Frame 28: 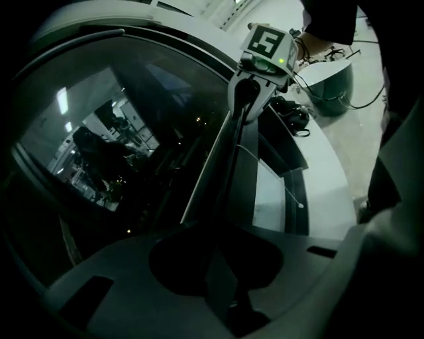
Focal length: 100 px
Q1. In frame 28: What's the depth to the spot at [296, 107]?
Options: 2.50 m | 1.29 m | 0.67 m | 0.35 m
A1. 0.67 m

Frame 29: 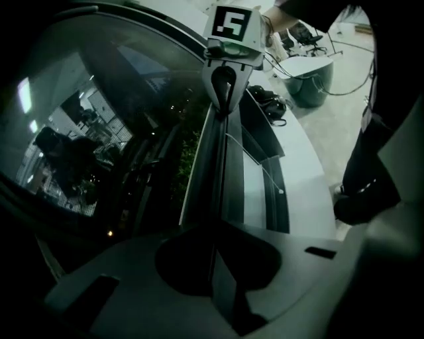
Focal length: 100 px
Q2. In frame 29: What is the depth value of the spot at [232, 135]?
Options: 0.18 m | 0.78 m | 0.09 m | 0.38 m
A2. 0.18 m

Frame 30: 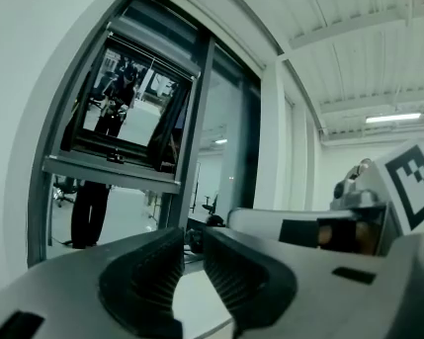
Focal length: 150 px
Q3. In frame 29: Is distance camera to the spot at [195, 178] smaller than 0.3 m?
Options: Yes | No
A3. Yes

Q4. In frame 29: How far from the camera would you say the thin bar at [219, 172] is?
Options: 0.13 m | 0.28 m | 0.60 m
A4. 0.13 m

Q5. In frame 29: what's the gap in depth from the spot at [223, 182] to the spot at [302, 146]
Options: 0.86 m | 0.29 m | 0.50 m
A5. 0.50 m

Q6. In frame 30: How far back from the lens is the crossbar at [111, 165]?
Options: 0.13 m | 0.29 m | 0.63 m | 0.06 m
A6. 0.63 m

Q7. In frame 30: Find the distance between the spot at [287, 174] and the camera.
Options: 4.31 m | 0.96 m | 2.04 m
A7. 2.04 m

